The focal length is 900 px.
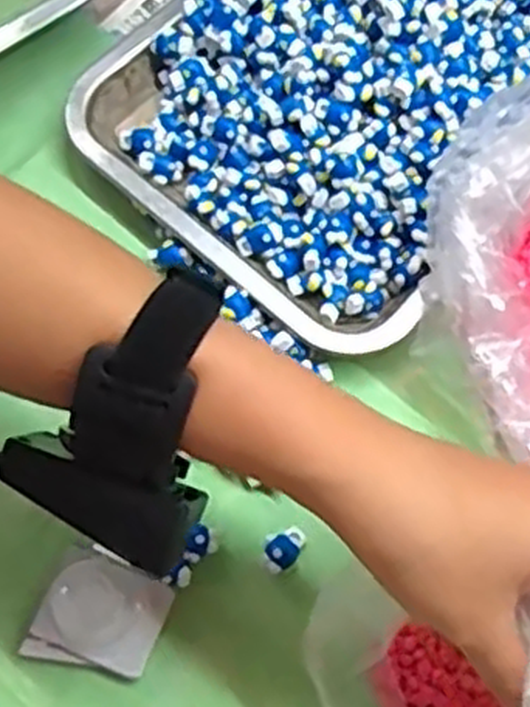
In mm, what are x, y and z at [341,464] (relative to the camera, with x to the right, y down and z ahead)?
(24, 35, 280)

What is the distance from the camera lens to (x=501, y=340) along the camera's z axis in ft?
1.250

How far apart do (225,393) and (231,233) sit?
0.573 feet

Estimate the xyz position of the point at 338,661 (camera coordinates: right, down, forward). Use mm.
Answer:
(29, 122, 355)

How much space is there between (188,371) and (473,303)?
15.1 cm

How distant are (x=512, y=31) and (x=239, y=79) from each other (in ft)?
0.463

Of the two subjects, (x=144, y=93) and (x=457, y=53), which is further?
(x=144, y=93)

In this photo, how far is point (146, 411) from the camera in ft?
0.924

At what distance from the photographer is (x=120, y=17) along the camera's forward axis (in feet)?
1.664

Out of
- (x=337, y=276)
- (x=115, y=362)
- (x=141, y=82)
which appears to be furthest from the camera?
(x=141, y=82)

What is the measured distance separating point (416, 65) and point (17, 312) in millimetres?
249

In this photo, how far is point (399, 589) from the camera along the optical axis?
0.284 m

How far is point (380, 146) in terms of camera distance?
0.441 meters

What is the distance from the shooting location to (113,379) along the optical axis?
0.275m

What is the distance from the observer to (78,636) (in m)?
0.372

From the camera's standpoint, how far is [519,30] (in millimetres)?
452

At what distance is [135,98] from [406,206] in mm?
158

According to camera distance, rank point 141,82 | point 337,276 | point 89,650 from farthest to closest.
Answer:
point 141,82 → point 337,276 → point 89,650

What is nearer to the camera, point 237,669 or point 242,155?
point 237,669

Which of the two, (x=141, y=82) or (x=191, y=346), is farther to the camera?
(x=141, y=82)

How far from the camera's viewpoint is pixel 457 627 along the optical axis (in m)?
0.287

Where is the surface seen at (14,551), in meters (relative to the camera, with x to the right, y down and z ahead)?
(-0.108, 0.086, 0.397)

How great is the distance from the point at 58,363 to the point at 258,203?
0.185 metres
